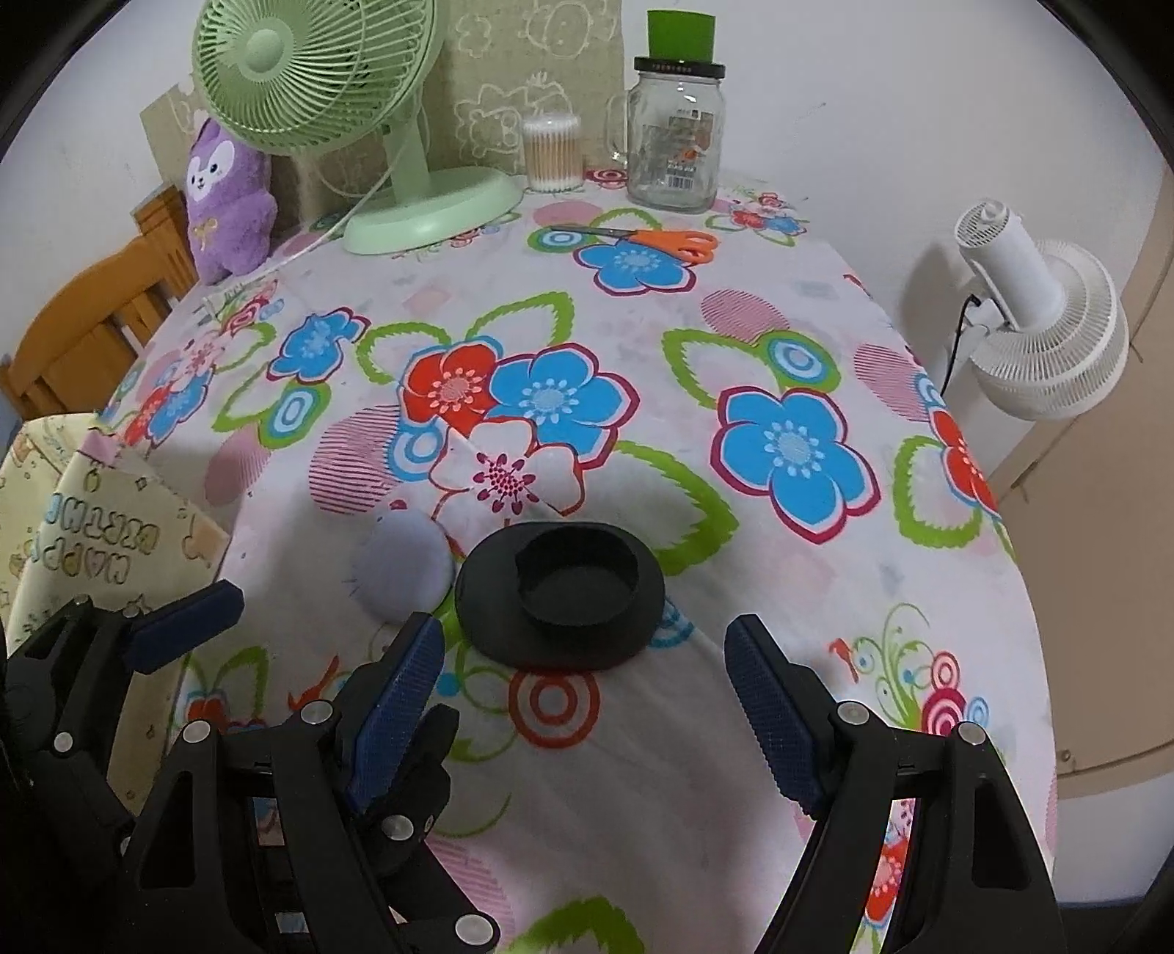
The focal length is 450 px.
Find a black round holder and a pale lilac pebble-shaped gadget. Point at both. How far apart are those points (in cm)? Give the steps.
Black round holder: pixel (569, 597), depth: about 14.1 cm
Pale lilac pebble-shaped gadget: pixel (405, 558), depth: about 15.5 cm
Difference in the image plane: about 6.1 cm
Depth difference = 15.5 - 14.1 = 1.4 cm
Distance = sqrt(difference in the image plane^2 + depth difference^2) = sqrt(6.1^2 + 1.4^2) = 6.3 cm
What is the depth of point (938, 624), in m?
0.138
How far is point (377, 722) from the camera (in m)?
0.072
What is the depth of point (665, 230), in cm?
29.8
